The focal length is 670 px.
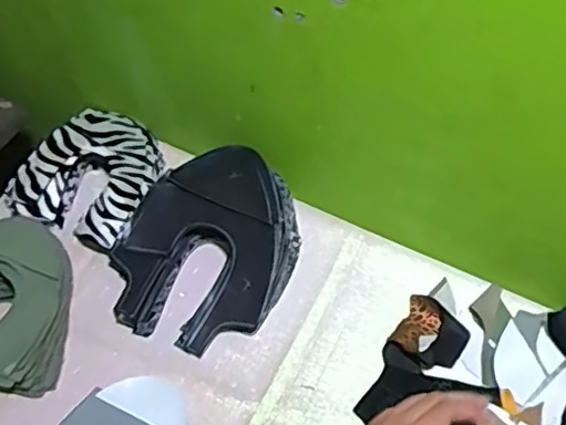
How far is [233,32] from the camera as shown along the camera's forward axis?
739mm

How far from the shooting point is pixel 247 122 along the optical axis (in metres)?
0.840

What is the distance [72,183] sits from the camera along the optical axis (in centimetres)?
87.8

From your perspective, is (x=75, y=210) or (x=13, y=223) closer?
(x=13, y=223)

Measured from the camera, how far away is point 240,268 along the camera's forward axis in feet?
2.558

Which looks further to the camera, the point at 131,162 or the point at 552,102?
the point at 131,162

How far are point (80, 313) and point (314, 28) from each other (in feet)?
1.412

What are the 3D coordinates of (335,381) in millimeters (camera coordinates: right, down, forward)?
(59, 193, 756)

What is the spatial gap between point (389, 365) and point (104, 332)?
332mm

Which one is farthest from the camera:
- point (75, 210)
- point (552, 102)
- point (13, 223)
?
point (75, 210)

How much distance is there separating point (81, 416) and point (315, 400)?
0.254 metres

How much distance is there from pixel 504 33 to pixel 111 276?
0.525 metres

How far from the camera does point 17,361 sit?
0.714m

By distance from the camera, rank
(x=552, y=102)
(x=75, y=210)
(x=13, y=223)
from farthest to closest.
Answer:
(x=75, y=210) → (x=13, y=223) → (x=552, y=102)

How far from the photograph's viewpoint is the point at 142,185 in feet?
2.784

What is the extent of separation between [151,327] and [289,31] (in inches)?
14.74

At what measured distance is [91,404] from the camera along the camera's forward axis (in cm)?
73.5

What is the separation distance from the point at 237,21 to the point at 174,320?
35.0 centimetres

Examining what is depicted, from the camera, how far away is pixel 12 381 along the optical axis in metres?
0.714

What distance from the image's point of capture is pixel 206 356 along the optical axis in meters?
0.768

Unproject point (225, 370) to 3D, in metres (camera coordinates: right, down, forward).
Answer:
(-0.065, 0.180, 0.760)

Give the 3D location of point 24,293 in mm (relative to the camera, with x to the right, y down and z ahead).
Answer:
(-286, 90, 750)

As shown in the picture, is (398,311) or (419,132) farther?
(398,311)
